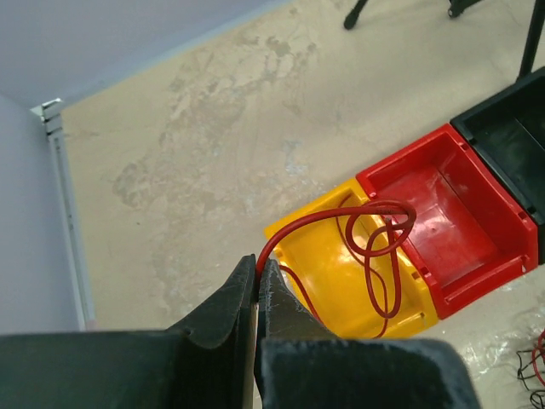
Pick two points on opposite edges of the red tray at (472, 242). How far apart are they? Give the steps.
True size ~ 18.1 cm
Opposite edges: (411, 144), (497, 287)
Size in pixels = sqrt((497 - 411)**2 + (287 - 144)**2) = 167 px
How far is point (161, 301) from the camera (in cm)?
46.2
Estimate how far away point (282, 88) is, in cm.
51.0
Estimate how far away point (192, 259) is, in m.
0.47
